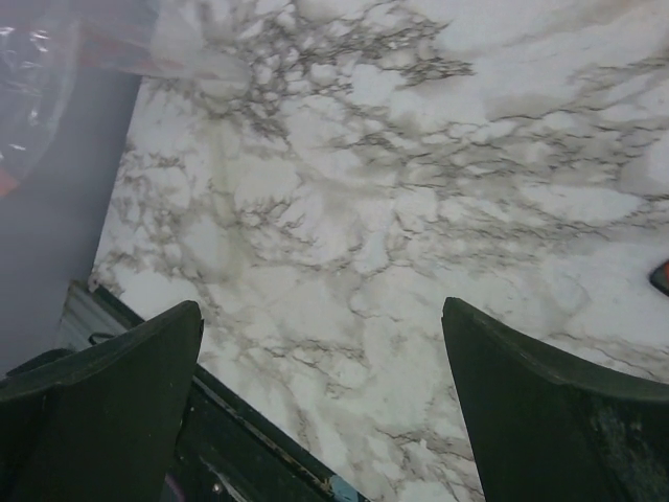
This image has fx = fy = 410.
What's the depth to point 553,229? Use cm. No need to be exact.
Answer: Around 29 centimeters.
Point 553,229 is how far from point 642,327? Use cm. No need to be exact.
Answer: About 8 centimeters, straight-line.
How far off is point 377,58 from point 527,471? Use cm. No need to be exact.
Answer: approx 39 centimeters
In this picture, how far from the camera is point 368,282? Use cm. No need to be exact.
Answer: 38 centimeters.
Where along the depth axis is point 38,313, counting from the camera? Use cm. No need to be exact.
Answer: I'd say 70 centimeters.
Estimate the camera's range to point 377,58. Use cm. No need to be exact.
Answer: About 40 centimeters.
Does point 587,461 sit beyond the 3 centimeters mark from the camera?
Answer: Yes
